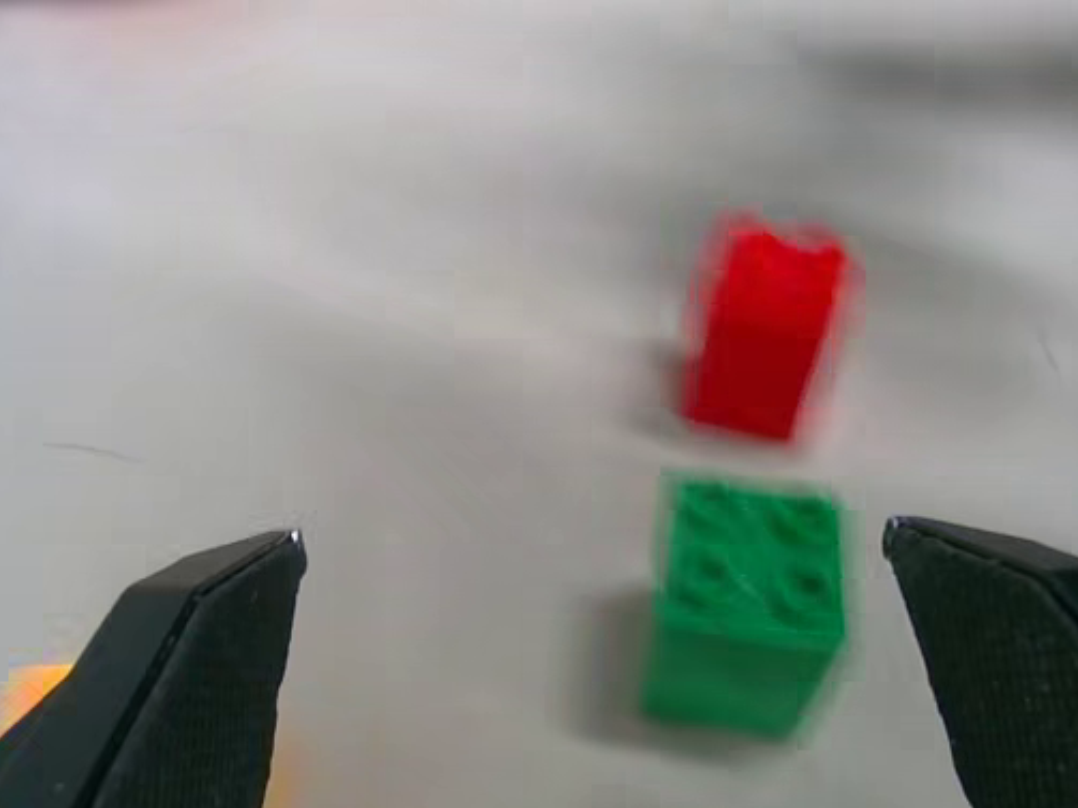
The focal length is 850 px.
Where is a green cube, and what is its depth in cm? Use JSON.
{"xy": [749, 633], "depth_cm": 12.9}
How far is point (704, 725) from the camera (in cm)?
15.1
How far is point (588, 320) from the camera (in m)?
0.220
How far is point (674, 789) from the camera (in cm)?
14.6
